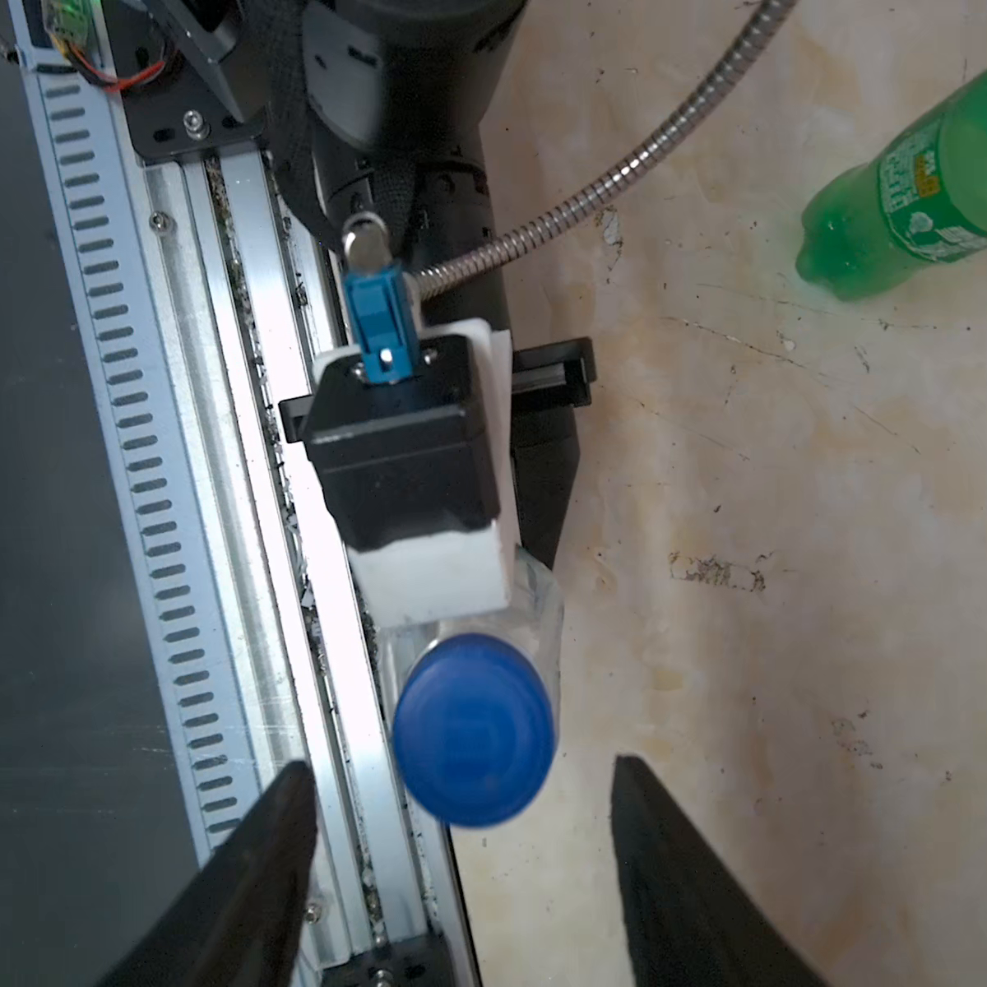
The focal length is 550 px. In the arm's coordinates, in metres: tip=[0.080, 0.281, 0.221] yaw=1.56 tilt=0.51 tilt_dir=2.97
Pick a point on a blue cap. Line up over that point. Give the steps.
Blue cap: pixel (473, 734)
Where the gripper would land: (465, 780)
Gap right in the picture ≈ 0.002 m
Gap up in the picture ≈ 0.007 m
Picture right, in the arm's axes = (cos(yaw), sin(yaw)) = (cos(1.56), sin(1.56)) = (0.011, 1.000)
Picture up, in the arm's axes = (-sin(yaw), cos(yaw)) = (-1.000, 0.011)
Move = gap right × picture right + gap up × picture up = 0.002 × (0.011, 1.000) + 0.007 × (-1.000, 0.011) = (-0.007, 0.002) m
New position = tip + move = (0.080, 0.281) + (-0.007, 0.002) = (0.073, 0.283) m
Distance to move = √((-0.007)² + 0.002²) = 0.007 m
Lined up to begin with (within 0.02 m)? 0.007 < 0.02, so yes
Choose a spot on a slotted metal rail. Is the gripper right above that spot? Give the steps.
Slotted metal rail: pixel (148, 512)
Where the gripper would land: (465, 780)
Gap right in the picture ≈ -0.152 m
Gap up in the picture ≈ 0.042 m
Picture right, in the arm's axes = (cos(yaw), sin(yaw)) = (cos(1.56), sin(1.56)) = (0.011, 1.000)
Picture up, in the arm's axes = (-sin(yaw), cos(yaw)) = (-1.000, 0.011)
Move = gap right × picture right + gap up × picture up = -0.152 × (0.011, 1.000) + 0.042 × (-1.000, 0.011) = (-0.044, -0.152) m
New position = tip + move = (0.080, 0.281) + (-0.044, -0.152) = (0.036, 0.129) m
Distance to move = √((-0.044)² + (-0.152)²) = 0.158 m
Lined up (within 0.02 m)? 0.158 ≥ 0.02, so no
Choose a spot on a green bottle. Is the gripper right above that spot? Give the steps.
Green bottle: pixel (952, 179)
Where the gripper would land: (465, 780)
Gap right in the picture ≈ 0.198 m
Gap up in the picture ≈ 0.169 m
Picture right, in the arm's axes = (cos(yaw), sin(yaw)) = (cos(1.56), sin(1.56)) = (0.011, 1.000)
Picture up, in the arm's axes = (-sin(yaw), cos(yaw)) = (-1.000, 0.011)
Move = gap right × picture right + gap up × picture up = 0.198 × (0.011, 1.000) + 0.169 × (-1.000, 0.011) = (-0.167, 0.200) m
New position = tip + move = (0.080, 0.281) + (-0.167, 0.200) = (-0.087, 0.481) m
Distance to move = √((-0.167)² + 0.200²) = 0.261 m
Lined up (within 0.02 m)? 0.261 ≥ 0.02, so no
